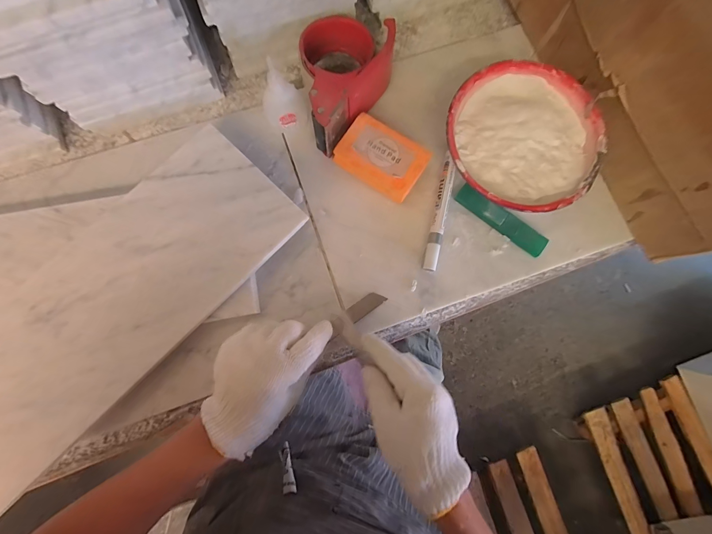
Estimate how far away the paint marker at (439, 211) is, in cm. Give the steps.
Opposite edges: (450, 154), (427, 271)
Physical size parallel to the image plane ~ 13.7 cm
Size in pixels = sqrt((450 - 427)**2 + (271 - 154)**2) = 119 px
Focal length ~ 310 px
Depth = focal length * physical size / size in pixels = 310 * 13.7 / 119 = 35.7 cm
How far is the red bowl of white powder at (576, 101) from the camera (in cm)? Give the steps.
Opposite edges: (446, 137), (607, 138)
Physical size parallel to the image plane ~ 18.0 cm
Size in pixels = sqrt((607 - 446)**2 + (138 - 137)**2) = 161 px
Depth = focal length * physical size / size in pixels = 310 * 18.0 / 161 = 34.7 cm
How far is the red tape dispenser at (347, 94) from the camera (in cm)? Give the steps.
Opposite edges: (329, 16), (329, 157)
Physical size parallel to the image plane ~ 15.9 cm
Size in pixels = 157 - 16 = 141 px
Depth = focal length * physical size / size in pixels = 310 * 15.9 / 141 = 35.0 cm
